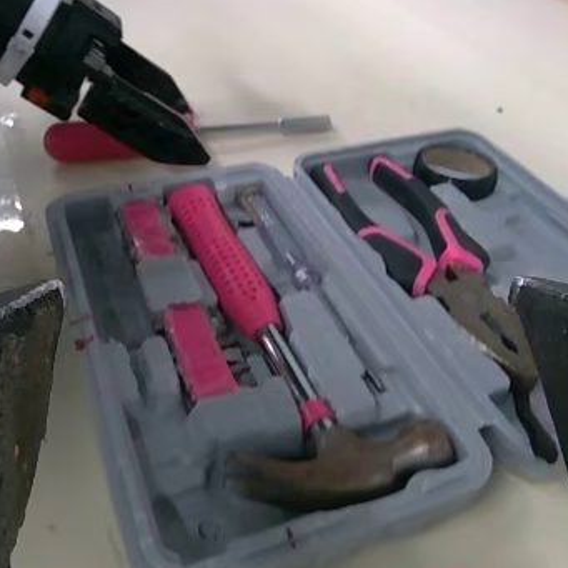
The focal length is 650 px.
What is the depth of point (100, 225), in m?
0.310
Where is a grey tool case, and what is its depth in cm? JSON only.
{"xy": [202, 543], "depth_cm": 20.0}
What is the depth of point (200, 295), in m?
0.266
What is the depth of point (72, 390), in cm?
25.5
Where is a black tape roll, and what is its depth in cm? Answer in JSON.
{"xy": [443, 162], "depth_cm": 34.9}
